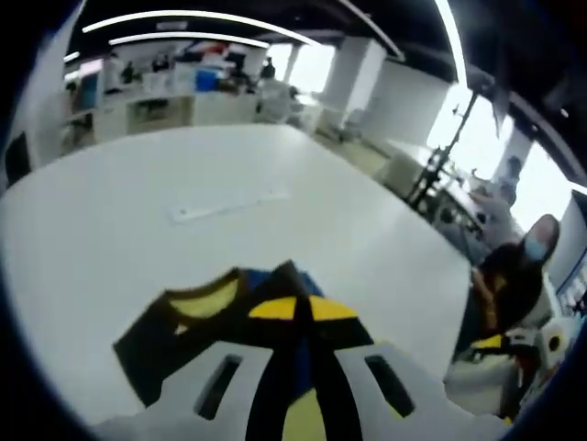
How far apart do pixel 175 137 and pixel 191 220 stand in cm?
49.4

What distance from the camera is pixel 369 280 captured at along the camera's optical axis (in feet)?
1.19

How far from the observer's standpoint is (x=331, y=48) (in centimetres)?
370.6

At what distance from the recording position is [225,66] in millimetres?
3745

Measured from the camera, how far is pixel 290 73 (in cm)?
473.5

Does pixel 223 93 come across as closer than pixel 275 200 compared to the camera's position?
No

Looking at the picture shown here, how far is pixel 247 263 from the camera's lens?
1.046 ft

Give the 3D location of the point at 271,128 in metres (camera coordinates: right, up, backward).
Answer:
(-0.160, 0.461, -0.959)

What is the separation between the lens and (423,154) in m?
2.45

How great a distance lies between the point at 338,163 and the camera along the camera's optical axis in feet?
2.66

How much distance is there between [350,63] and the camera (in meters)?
3.21

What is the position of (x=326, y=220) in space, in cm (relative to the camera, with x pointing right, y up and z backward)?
(6.1, -1.2, -47.7)

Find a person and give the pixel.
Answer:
(509, 285)

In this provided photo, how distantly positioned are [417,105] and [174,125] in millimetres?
5217

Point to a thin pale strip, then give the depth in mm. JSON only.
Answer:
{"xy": [229, 204], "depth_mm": 419}

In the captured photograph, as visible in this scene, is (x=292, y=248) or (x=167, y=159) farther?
(x=167, y=159)

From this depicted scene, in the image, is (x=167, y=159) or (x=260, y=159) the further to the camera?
(x=260, y=159)

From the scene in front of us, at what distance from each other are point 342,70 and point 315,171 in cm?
421.6

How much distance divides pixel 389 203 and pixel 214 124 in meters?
2.11
